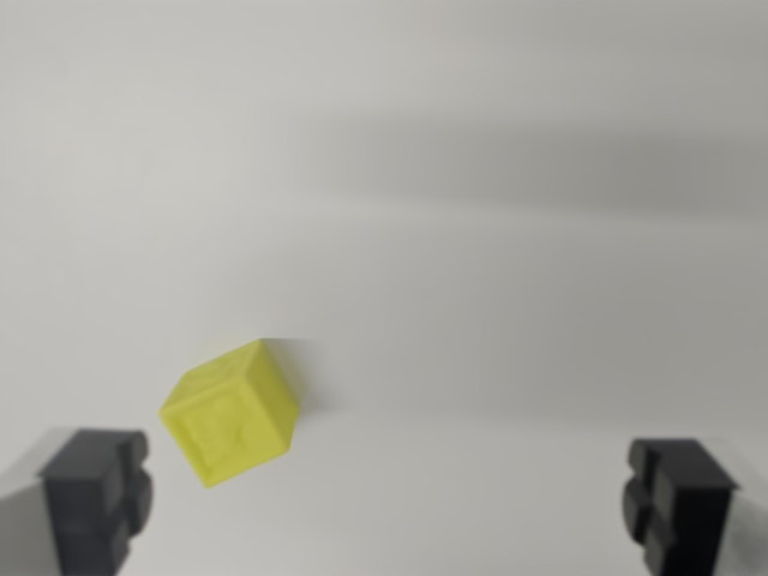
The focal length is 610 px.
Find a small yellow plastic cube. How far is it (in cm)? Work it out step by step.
Position in the image: (231, 413)
Opposite edges: (177, 441), (287, 386)
Span in the image = sqrt((287 - 177)**2 + (441 - 386)**2) = 123 px
True span ~ 7.2 cm
Depth = focal length * true span / span in the image = 610 * 7.2 / 123 = 35.7 cm
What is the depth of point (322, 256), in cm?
37.0
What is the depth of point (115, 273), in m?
0.368
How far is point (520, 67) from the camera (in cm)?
34.4
